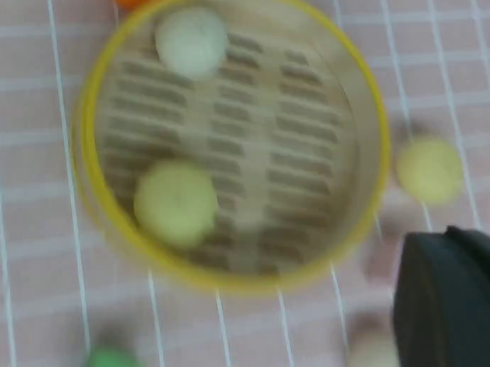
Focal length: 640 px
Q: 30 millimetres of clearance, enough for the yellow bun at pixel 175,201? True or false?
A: False
